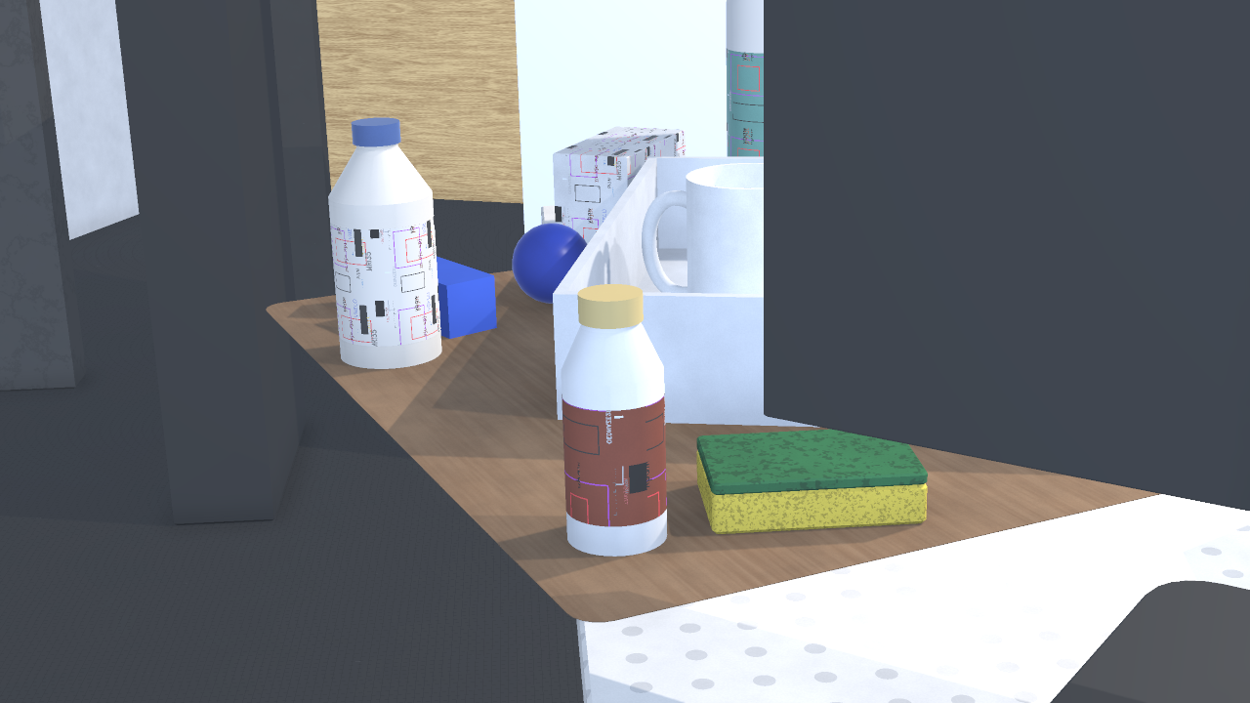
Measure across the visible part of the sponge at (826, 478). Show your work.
True size ≈ 11.0 cm
Edges: (698, 485), (927, 474)
Size in pixels = √((927 − 698)² + (485 − 474)²) = 229 px
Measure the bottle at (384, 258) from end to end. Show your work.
True size ≈ 15.6 cm
Edges: (374, 118), (393, 367)
Size in pixels = √((393 − 374)² + (367 − 118)²) = 250 px
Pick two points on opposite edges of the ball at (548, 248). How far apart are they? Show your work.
True size ≈ 5.3 cm
Edges: (523, 291), (563, 226)
Size in pixels = √((563 − 523)² + (291 − 226)²) = 76 px
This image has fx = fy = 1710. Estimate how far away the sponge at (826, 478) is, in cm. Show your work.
Distance from the camera = focal length × true size ÷ size in pixels = 1710 × 11.0 ÷ 229 = 82.1 cm
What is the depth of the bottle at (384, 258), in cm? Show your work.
Distance from the camera = focal length × true size ÷ size in pixels = 1710 × 15.6 ÷ 250 = 106.7 cm
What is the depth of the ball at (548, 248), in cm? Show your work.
Distance from the camera = focal length × true size ÷ size in pixels = 1710 × 5.3 ÷ 76 = 119.2 cm
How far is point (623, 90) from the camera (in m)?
2.44
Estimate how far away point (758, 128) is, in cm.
135.7
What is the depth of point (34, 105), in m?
2.90
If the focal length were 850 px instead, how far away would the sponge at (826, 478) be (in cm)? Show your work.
Distance from the camera = focal length × true size ÷ size in pixels = 850 × 11.0 ÷ 229 = 40.8 cm
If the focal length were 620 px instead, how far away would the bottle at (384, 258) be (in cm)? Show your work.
Distance from the camera = focal length × true size ÷ size in pixels = 620 × 15.6 ÷ 250 = 38.7 cm
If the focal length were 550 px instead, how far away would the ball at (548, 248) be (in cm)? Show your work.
Distance from the camera = focal length × true size ÷ size in pixels = 550 × 5.3 ÷ 76 = 38.4 cm
